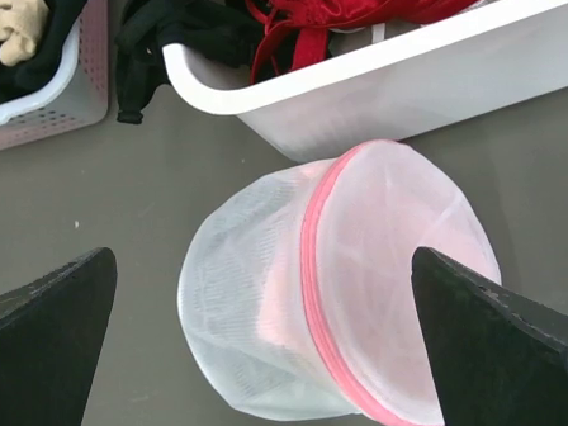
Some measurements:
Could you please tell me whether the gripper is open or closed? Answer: The gripper is open, with its two dark fingers spread well apart.
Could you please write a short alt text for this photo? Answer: A robot gripper reaches towards a white and pink mesh bag beside bins of fabric items.
Which one is closer to the lens, the spot at pixel <548, 70> or the laundry bag at <337, 289>, in this image? Answer: The laundry bag at <337, 289>
Give me the range from the camera to the spot at pixel <367, 250>. Answer: 0.262 m
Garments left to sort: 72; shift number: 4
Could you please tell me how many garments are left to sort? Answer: There are 72 garments left to sort.
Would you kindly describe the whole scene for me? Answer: A white mesh bag with a pink band lies on a grey surface between two dark gripper fingers. Above it is a white bin holding red and black fabric items, with some black fabric hanging over its side. Part of another light-coloured basket with black and beige fabric is visible in the top left corner.
